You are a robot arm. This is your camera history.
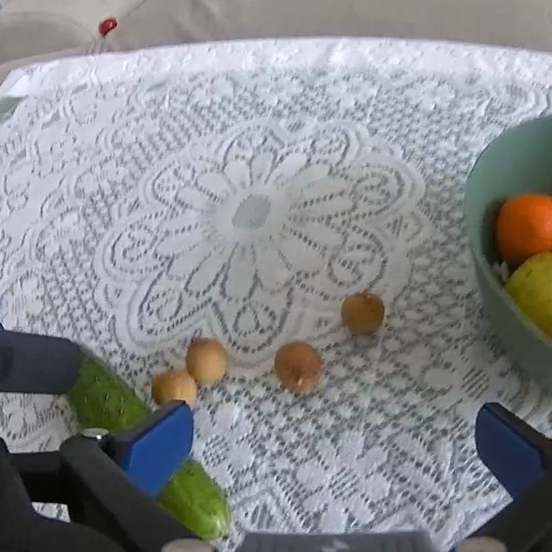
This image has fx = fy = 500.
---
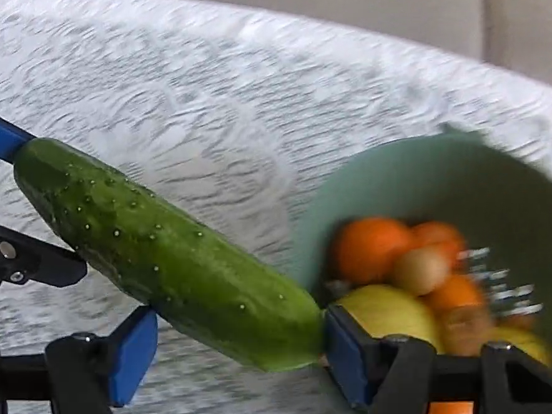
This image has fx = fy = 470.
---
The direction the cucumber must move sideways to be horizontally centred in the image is right.
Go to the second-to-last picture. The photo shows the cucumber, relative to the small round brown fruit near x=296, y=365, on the left.
